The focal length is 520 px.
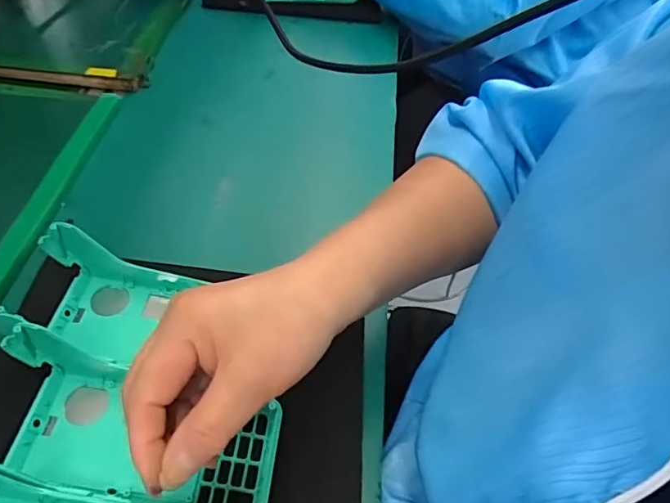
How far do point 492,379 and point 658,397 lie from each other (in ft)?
0.257

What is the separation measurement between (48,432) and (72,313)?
0.084 metres

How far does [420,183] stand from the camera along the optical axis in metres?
0.321

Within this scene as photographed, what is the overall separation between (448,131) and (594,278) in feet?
0.527

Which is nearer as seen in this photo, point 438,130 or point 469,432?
point 469,432

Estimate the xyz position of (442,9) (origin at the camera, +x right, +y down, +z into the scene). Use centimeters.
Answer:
(13.6, -31.0, 66.0)

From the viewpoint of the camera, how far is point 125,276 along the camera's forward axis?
384 mm

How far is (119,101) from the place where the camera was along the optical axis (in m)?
0.517

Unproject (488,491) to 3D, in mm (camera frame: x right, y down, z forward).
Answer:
(64, 100, 228)

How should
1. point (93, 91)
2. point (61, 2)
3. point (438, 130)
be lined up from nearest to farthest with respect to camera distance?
point (438, 130)
point (93, 91)
point (61, 2)

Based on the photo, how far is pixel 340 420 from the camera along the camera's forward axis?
35.5 centimetres

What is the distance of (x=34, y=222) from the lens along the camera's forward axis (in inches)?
17.08

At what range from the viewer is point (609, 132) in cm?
22.9

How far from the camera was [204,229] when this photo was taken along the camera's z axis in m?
0.549

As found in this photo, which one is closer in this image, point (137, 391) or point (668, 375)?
point (668, 375)

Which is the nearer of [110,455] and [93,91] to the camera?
[110,455]

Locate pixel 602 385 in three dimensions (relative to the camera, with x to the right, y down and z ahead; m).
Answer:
(0.102, 0.051, 0.209)

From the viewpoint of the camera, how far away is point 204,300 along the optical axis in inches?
9.27

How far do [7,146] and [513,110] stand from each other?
0.477 m

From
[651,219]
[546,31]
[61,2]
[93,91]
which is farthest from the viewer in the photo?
[546,31]

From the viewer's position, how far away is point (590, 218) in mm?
237

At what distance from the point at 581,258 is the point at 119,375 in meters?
0.283

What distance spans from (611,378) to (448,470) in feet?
0.288
